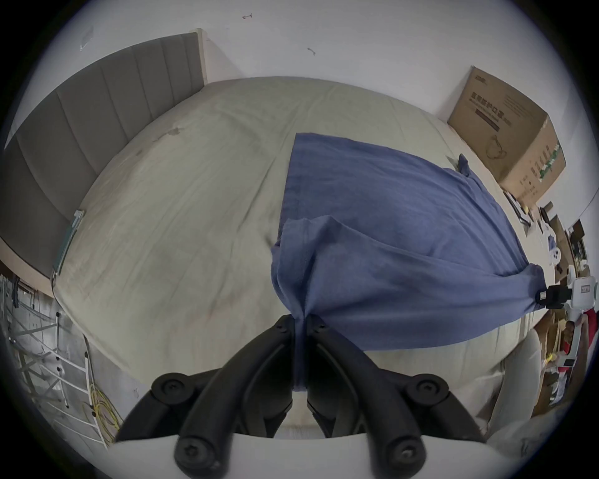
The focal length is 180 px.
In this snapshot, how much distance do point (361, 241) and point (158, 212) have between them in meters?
0.281

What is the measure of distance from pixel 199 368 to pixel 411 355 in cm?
22.0

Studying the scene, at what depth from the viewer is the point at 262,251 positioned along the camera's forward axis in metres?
0.190

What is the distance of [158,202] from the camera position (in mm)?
216

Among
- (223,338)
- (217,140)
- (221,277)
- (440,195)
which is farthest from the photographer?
(217,140)

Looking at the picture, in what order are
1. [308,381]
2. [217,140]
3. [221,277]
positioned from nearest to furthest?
[308,381] → [221,277] → [217,140]

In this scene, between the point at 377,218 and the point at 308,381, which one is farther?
the point at 377,218

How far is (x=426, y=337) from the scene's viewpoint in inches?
5.56

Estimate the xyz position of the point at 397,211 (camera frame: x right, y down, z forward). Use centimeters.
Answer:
(13.8, -4.0, 22.4)

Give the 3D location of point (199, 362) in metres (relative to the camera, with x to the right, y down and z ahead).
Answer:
(-0.097, 0.118, 0.127)

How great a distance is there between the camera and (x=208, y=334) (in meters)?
0.143

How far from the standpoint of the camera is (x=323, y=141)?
0.308 m

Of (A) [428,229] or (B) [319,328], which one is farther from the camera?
(A) [428,229]

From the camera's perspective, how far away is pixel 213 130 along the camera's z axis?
0.320 meters

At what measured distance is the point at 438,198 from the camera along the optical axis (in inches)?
9.65

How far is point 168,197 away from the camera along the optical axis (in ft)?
0.723

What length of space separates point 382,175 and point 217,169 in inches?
10.65

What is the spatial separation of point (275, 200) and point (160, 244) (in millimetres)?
164

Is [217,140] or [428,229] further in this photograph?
[217,140]

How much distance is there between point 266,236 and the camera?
7.88 inches

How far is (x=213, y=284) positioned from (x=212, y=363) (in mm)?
82

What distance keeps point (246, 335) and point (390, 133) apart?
0.530 m

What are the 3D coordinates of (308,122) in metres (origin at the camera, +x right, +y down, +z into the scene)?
(0.021, -0.274, 0.353)
